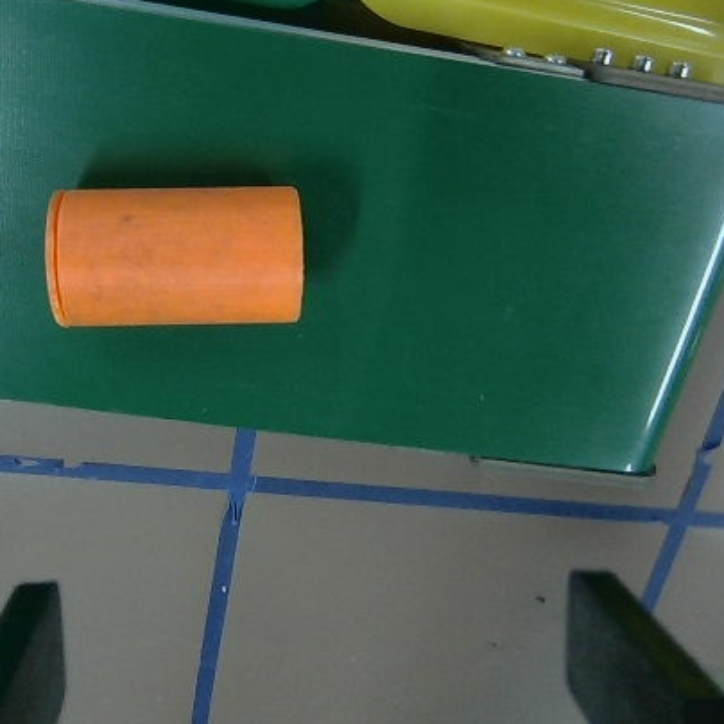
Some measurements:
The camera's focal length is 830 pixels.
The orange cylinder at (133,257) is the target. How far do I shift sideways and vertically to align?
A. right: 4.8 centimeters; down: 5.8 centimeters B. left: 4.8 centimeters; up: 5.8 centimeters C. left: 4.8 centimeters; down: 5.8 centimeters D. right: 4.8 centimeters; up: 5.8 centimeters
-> B
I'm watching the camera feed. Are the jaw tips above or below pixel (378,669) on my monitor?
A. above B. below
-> A
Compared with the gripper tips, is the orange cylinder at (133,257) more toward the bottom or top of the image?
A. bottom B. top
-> B
